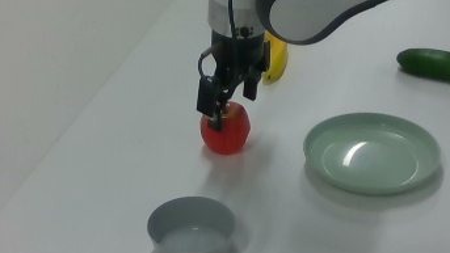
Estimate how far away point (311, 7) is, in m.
0.922
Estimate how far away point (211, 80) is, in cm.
112.4
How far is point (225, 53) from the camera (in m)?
1.114
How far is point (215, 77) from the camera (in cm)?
113.1
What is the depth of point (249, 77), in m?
1.231
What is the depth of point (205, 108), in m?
1.156
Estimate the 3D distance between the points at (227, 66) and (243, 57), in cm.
2.8
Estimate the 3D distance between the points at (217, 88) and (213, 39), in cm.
6.8
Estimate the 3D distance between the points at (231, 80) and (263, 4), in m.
0.213
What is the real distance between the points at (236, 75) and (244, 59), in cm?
4.1
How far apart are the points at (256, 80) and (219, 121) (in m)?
0.097
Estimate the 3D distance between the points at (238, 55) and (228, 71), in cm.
3.4
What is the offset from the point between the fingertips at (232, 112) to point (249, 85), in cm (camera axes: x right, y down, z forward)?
2.7, -4.1, 0.7
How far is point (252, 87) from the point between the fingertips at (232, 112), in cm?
5.0
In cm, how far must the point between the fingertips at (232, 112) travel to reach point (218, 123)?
5.2
